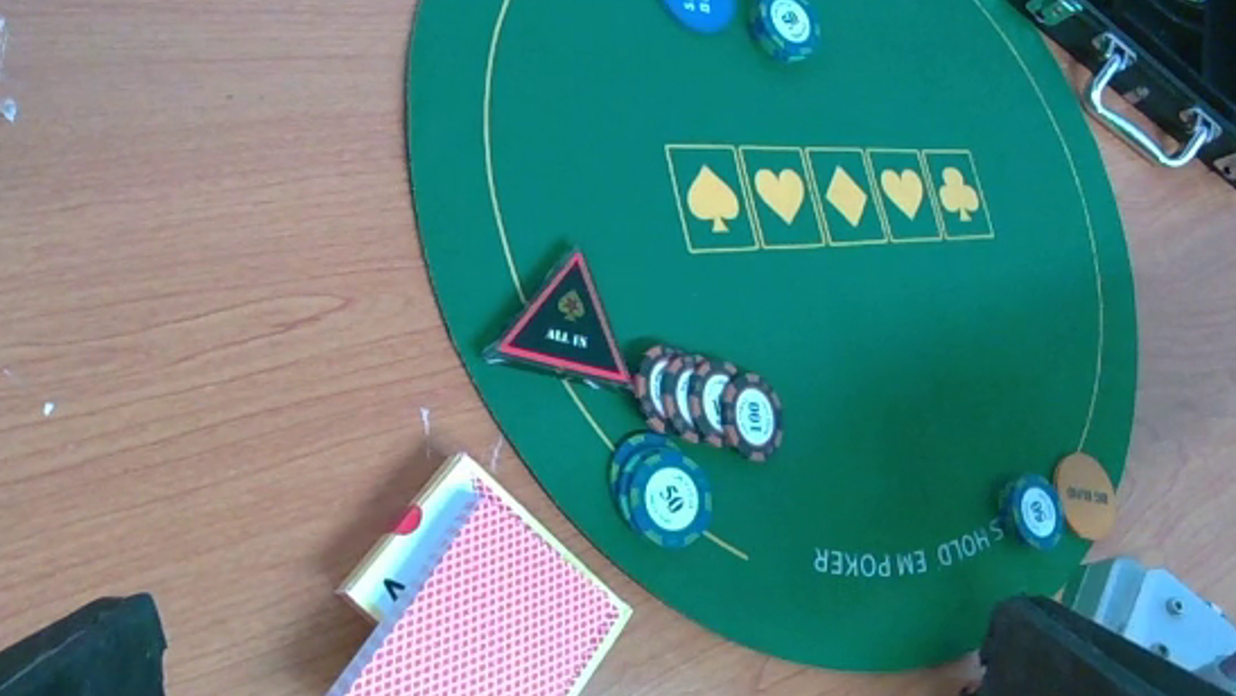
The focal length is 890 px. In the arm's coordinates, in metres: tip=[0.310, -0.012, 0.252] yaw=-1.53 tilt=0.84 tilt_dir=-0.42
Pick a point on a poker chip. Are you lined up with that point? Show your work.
Poker chip: pixel (751, 414)
Going straight down, the gripper lands at: (264, 616)
Gap right in the picture ≈ 0.202 m
Gap up in the picture ≈ 0.088 m
Picture right, in the arm's axes = (cos(yaw), sin(yaw)) = (cos(-1.53), sin(-1.53)) = (0.041, -0.999)
Picture up, in the arm's axes = (-sin(yaw), cos(yaw)) = (0.999, 0.041)
Move = gap right * picture right + gap up * picture up = 0.202 * (0.041, -0.999) + 0.088 * (0.999, 0.041) = (0.096, -0.198) m
New position = tip + move = (0.310, -0.012) + (0.096, -0.198) = (0.406, -0.210) m
Distance to move = sqrt(0.096^2 + (-0.198)^2) = 0.220 m
Lined up (within 0.02 m)? 0.220 >= 0.02, so no
